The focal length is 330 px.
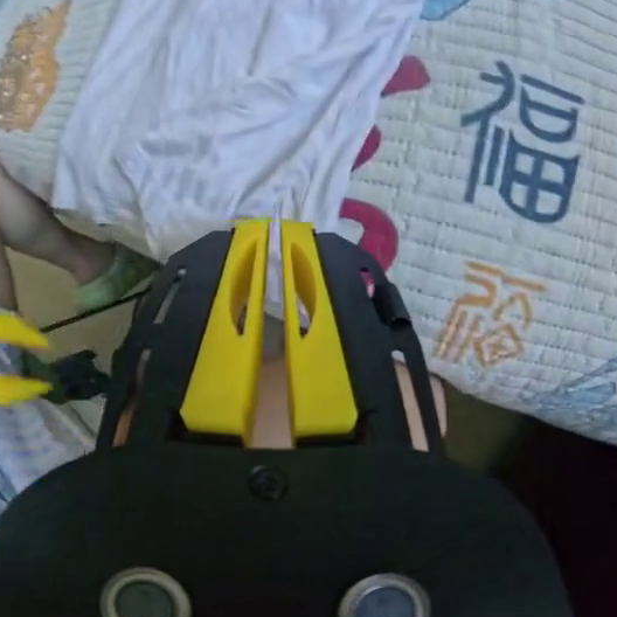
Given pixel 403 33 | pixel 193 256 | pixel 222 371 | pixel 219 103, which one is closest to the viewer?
pixel 222 371

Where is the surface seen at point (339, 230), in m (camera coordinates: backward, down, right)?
(-0.159, -0.038, 0.016)

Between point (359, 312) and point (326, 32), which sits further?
point (326, 32)

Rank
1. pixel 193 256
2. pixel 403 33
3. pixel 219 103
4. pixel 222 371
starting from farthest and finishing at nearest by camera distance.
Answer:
pixel 219 103 → pixel 403 33 → pixel 193 256 → pixel 222 371

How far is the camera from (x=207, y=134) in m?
0.158

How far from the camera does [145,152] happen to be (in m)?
0.172

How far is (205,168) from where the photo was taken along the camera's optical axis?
0.166m

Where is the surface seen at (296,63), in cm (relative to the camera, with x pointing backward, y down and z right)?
(-13.8, -12.5, -0.4)

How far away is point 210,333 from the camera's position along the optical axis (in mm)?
77

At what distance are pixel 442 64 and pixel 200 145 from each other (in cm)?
13.8

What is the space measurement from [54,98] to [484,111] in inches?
12.76

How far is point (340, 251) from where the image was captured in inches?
3.91

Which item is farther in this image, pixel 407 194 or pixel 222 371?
pixel 407 194

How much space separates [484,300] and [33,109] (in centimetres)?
39.0

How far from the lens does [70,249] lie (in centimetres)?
43.4

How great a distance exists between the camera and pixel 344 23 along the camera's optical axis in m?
0.126

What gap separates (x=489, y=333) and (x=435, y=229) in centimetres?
6.2

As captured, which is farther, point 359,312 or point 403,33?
point 403,33

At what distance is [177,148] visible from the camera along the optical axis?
0.166m

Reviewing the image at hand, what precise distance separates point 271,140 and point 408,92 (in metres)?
0.075

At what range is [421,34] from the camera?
121mm

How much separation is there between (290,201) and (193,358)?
0.111 meters

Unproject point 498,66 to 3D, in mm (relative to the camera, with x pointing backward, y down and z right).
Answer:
(-117, -110, 98)
